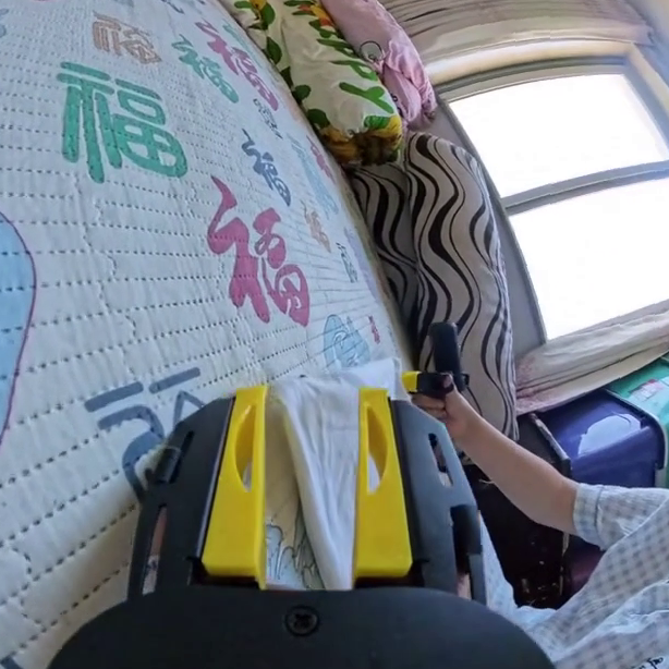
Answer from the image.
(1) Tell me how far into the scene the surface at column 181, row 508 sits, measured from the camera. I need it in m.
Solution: About 0.064 m from the camera.
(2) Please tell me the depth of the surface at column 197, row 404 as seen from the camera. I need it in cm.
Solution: 11.7 cm or so.
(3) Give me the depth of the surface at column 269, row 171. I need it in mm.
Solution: Roughly 283 mm from the viewpoint.
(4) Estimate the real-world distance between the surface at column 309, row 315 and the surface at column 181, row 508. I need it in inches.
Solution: Best guess: 7.8 in.
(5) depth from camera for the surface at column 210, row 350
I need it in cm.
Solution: Roughly 13.6 cm from the viewpoint.
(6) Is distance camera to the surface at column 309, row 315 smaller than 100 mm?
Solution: No.
